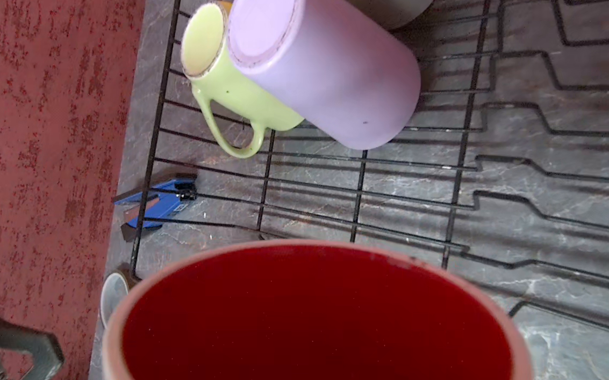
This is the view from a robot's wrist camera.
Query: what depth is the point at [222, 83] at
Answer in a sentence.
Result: The point at [222, 83] has a depth from the camera of 277 millimetres.
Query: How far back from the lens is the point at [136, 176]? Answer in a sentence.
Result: From the look of it, the point at [136, 176] is 565 millimetres from the camera.
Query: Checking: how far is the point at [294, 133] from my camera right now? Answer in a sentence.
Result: The point at [294, 133] has a depth from the camera of 377 millimetres.
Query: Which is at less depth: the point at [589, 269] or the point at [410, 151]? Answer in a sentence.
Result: For the point at [589, 269] versus the point at [410, 151], closer to the camera is the point at [589, 269].
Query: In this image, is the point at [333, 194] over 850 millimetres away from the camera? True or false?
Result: False
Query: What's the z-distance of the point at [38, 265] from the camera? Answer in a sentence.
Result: The point at [38, 265] is at a depth of 576 millimetres.
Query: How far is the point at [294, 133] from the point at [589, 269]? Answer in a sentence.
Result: In the real scene, the point at [294, 133] and the point at [589, 269] are separated by 261 millimetres, point to point.
